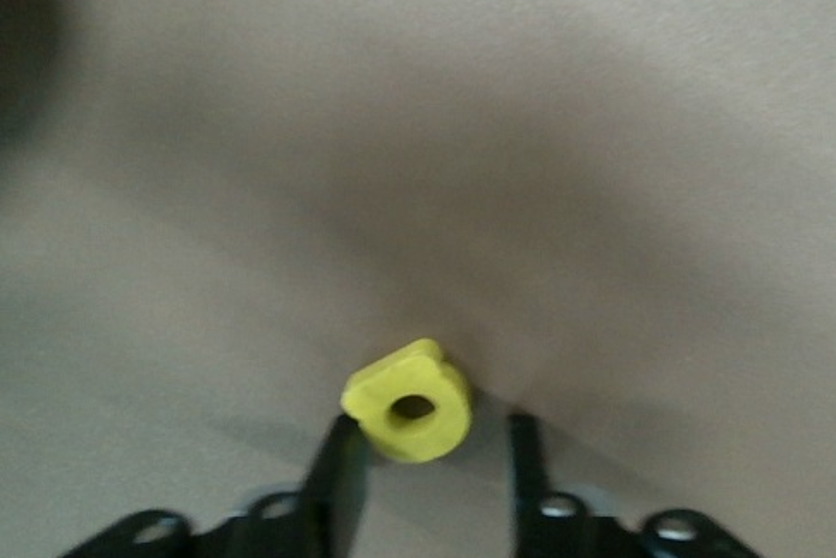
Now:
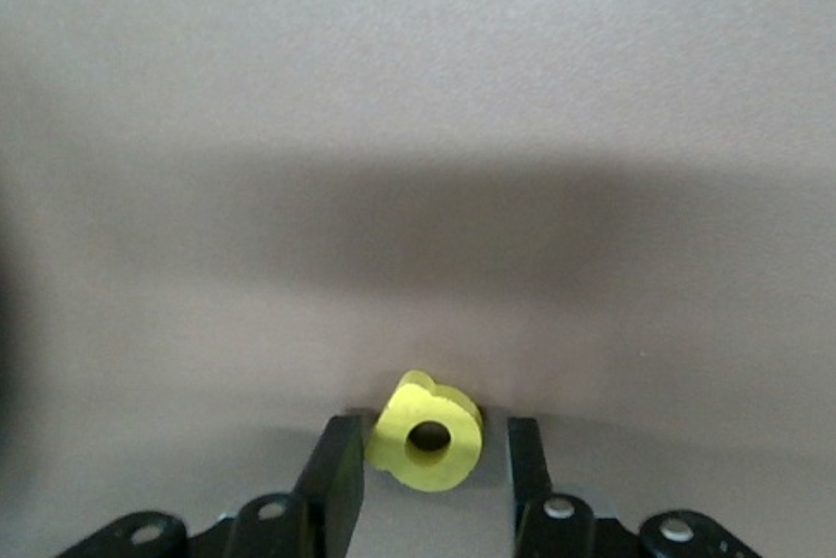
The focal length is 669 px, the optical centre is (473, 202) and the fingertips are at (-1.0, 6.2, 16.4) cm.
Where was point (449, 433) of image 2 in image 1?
[436, 405]
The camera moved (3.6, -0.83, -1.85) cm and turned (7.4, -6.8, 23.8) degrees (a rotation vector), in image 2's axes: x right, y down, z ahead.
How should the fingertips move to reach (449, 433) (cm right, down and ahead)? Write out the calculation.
In image 1: (436, 405)
Lens distortion: small
Corrected for the turn = (436, 405) rotated by (-7.4, 6.8, -23.8) degrees = (622, 484)
Parallax in x = 622 - 449 = 173 px
Pixels from centre = 622 - 473 = 149 px
Depth = (focal length * move right - pixels from centre * move ahead) / parallax = (669 * 3.6 - 149 * (-1.85)) / 173 = (2408.4 - (-275.65)) / 173 = 2684.05 / 173 = 15.5 cm
Right of the camera = (x - centre x) * depth / focal length = (449 - 473) * 15.5 / 669 = -0.6 cm
Down from the camera = (y - centre y) * depth / focal length = (433 - 202) * 15.5 / 669 = 5.4 cm
Offset = (right, down, depth) - fingertips = (-0.6, 5.4, 15.5) - (-1.0, 6.2, 16.4) = (0.4, -0.8, -0.9) cm
Between the fingers? yes
